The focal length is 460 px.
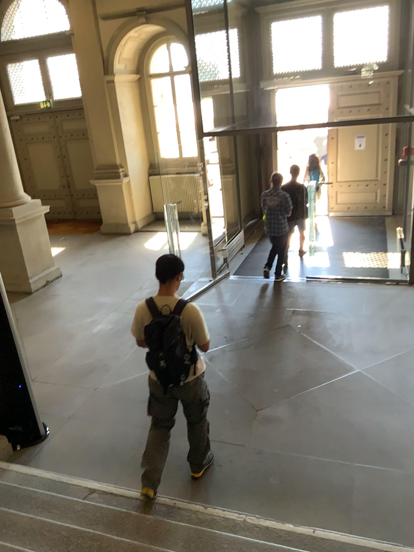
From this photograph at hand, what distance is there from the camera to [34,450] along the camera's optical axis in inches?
158

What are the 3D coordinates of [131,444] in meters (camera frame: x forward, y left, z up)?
(4.10, 0.67, -1.56)

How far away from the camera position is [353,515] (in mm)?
3137

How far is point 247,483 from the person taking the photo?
351cm

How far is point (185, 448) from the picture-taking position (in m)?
3.95

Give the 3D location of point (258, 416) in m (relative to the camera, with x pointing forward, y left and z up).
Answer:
(4.23, -0.49, -1.35)

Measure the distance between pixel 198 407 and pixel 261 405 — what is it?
111 cm

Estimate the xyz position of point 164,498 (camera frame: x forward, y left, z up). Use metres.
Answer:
(3.28, 0.30, -1.63)

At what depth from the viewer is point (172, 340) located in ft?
9.75

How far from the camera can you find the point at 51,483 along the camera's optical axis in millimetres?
3410

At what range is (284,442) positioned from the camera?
390 centimetres

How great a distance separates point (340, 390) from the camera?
176 inches

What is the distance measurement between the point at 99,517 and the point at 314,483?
5.22 ft

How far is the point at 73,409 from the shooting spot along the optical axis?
14.9 ft
